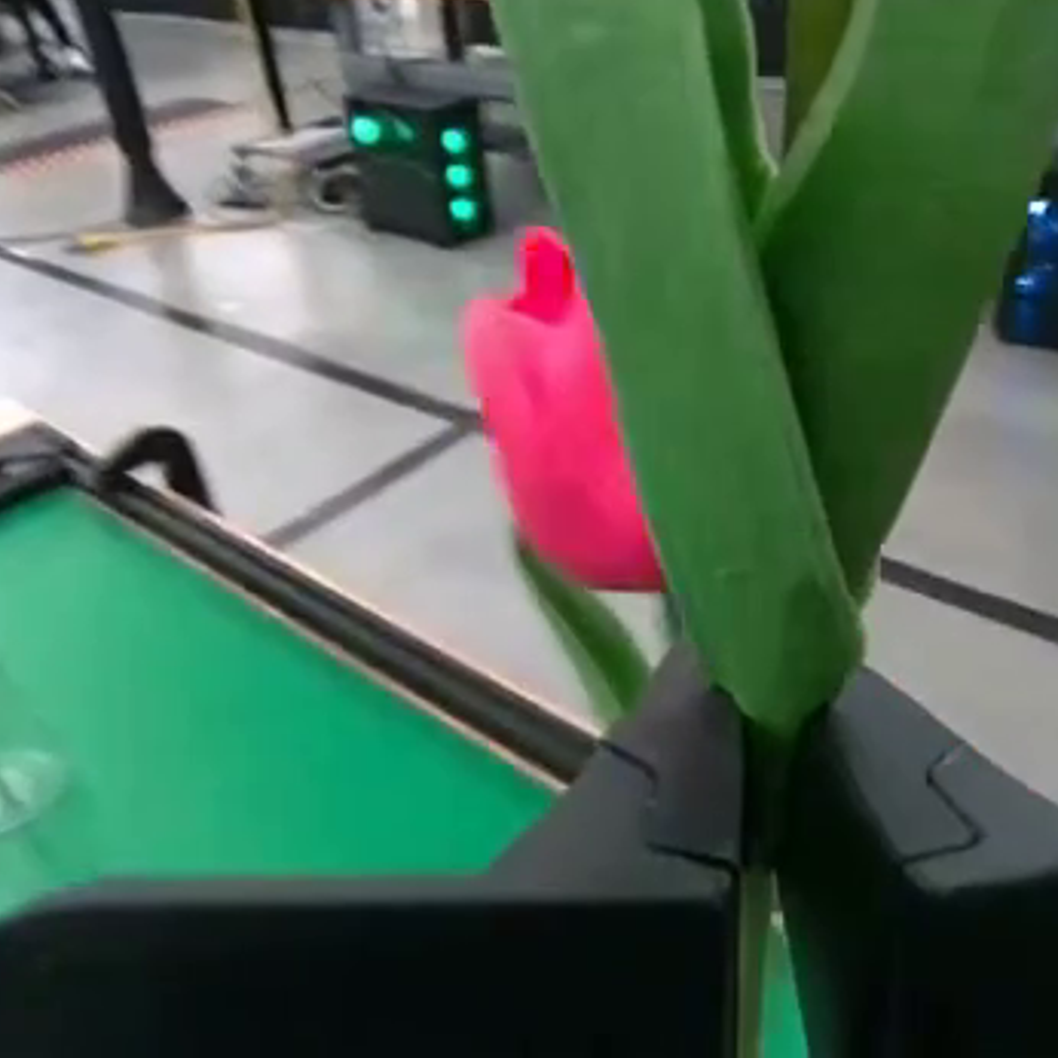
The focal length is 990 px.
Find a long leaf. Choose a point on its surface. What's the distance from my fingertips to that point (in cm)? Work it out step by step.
Where the fingertips would meet: pixel (728, 671), depth ≈ 10.9 cm
Long leaf: pixel (891, 215), depth ≈ 7.6 cm
Forward = object depth − fingertip depth = 7.6 − 10.9 = -3.3 cm
Right of the fingertips ≈ 0.9 cm
Down from the fingertips ≈ -4.1 cm
Total distance = √(forward² + right² + down²) = √((-3.3)² + 0.9² + (-4.1)²) = 5.3 cm
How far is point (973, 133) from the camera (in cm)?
7.3
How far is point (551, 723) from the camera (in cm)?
50.8
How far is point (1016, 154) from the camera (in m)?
0.07
